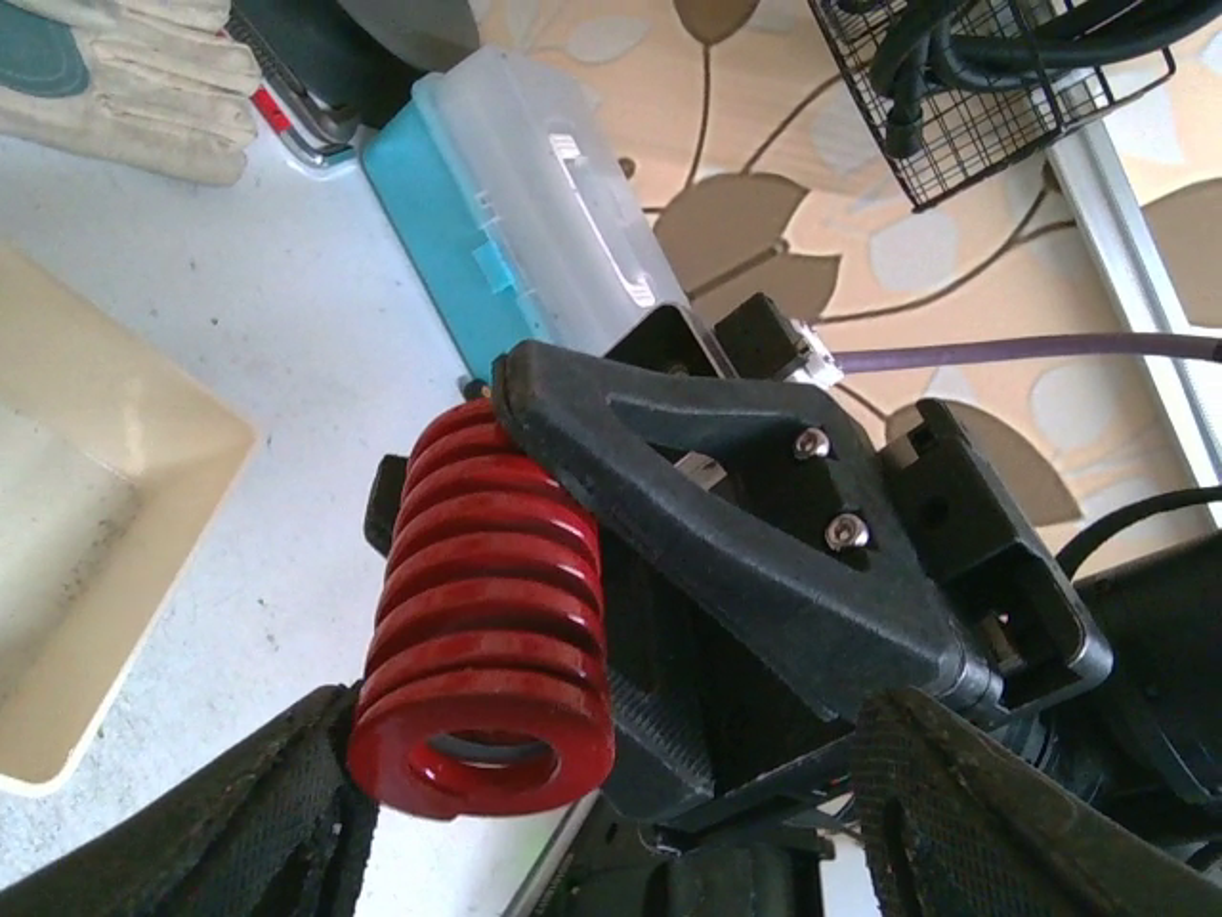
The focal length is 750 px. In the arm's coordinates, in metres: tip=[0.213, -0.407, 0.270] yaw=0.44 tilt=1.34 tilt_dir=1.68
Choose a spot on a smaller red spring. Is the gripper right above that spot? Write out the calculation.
Smaller red spring: pixel (485, 705)
Going straight down, the gripper lands: left of the image
Offset right in the image ≈ -0.024 m (measured parallel to the ground, though from here the point appears right of the landing spot)
Offset up in the image ≈ -0.005 m
Image right, in the arm's axes = (cos(yaw), sin(yaw)) = (cos(0.44), sin(0.44)) = (0.905, 0.426)
Image up, in the arm's axes = (-sin(yaw), cos(yaw)) = (-0.426, 0.905)
Move = offset right * image right + offset up * image up = -0.024 * (0.905, 0.426) + (-0.005) * (-0.426, 0.905) = (-0.020, -0.015) m
Goal = tip + move = (0.213, -0.407) + (-0.020, -0.015) = (0.193, -0.422) m
Length of the move = sqrt((-0.020)^2 + (-0.015)^2) = 0.025 m
Lined up (within 0.02 m)? 0.025 >= 0.02, so no
